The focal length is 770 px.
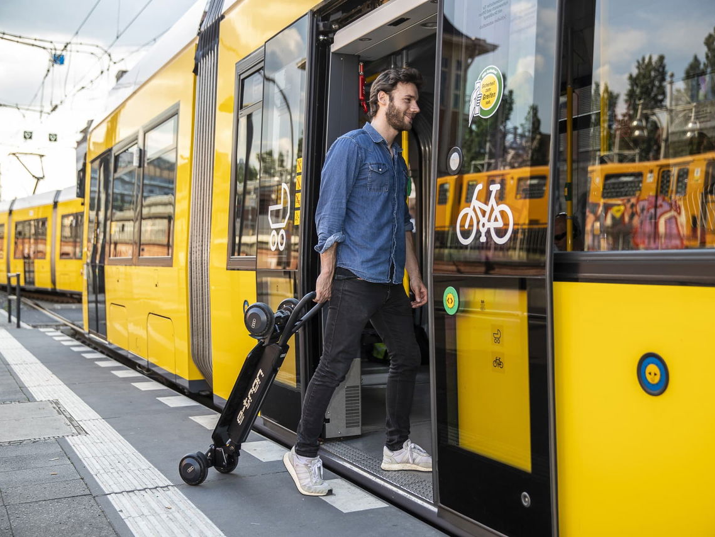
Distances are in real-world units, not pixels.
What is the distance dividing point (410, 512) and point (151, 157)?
16.5ft

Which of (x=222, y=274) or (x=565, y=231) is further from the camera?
(x=222, y=274)

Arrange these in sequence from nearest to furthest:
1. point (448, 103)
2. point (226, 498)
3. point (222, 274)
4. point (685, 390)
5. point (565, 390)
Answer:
point (685, 390) → point (565, 390) → point (448, 103) → point (226, 498) → point (222, 274)

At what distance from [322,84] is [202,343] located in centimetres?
241

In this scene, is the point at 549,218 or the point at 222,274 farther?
the point at 222,274

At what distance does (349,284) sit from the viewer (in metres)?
3.62

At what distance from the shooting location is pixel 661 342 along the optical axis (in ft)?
6.98

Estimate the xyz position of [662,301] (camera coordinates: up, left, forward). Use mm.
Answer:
(-92, -845, 2126)

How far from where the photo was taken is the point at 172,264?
6422mm

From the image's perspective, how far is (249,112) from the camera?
16.7 feet

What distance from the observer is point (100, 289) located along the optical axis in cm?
934

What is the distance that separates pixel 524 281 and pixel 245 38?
3341mm

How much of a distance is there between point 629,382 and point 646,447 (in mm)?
187

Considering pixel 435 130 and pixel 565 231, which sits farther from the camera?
pixel 435 130

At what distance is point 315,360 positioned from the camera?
432 centimetres

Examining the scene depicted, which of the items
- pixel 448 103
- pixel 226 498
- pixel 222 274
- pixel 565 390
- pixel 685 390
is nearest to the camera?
pixel 685 390

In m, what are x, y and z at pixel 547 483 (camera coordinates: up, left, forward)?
(-0.70, -0.62, 2.52)

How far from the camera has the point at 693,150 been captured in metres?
2.08

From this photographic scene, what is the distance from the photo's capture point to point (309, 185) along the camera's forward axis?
169 inches

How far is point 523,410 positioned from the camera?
2622mm

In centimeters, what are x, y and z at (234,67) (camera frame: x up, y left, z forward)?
(140, 86, 536)

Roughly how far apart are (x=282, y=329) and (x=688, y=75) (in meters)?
2.27

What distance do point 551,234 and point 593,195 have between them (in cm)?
18
